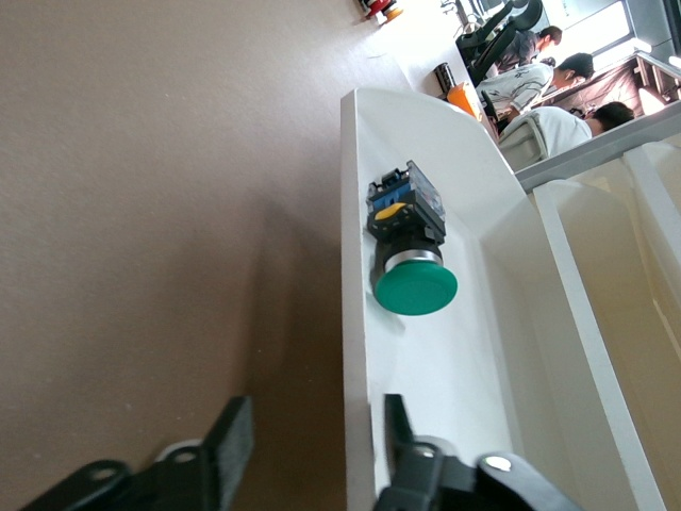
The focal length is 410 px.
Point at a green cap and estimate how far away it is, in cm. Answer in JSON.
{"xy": [417, 287], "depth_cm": 19.6}
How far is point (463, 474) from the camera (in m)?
0.110
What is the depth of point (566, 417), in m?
0.318
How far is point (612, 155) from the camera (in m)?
0.315
